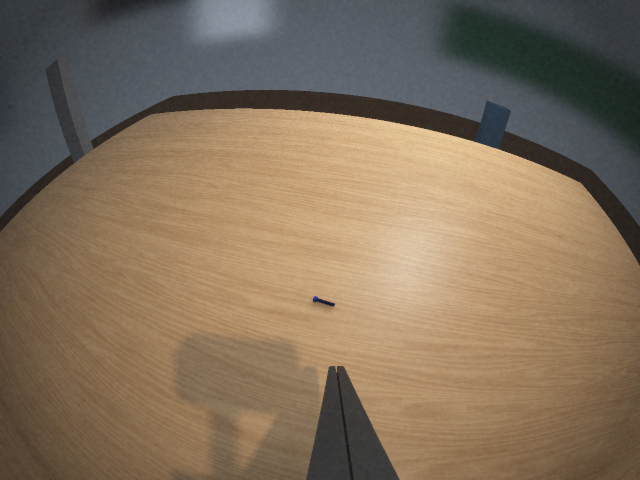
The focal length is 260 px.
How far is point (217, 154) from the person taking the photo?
0.367 metres

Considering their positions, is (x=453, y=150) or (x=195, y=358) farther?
(x=453, y=150)

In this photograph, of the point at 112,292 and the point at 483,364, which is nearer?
the point at 483,364

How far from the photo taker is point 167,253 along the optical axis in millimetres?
218

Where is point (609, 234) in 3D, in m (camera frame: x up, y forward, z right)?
(0.011, 0.274, 0.565)

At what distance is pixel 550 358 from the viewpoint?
0.466 feet

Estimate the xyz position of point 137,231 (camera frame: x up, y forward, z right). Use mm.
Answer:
(9, 238, -203)

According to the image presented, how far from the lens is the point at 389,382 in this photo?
14.5 cm

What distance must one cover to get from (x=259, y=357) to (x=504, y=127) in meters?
2.945

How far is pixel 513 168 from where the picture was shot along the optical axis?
0.401 m

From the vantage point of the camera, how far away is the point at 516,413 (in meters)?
0.117

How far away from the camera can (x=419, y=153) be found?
0.392m

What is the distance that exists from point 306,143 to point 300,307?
0.293 metres

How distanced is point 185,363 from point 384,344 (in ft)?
0.455

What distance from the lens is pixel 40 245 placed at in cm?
21.2

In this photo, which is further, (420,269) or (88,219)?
(88,219)

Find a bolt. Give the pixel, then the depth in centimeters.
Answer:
(322, 301), 18.6 centimeters

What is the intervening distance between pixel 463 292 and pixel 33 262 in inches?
19.95
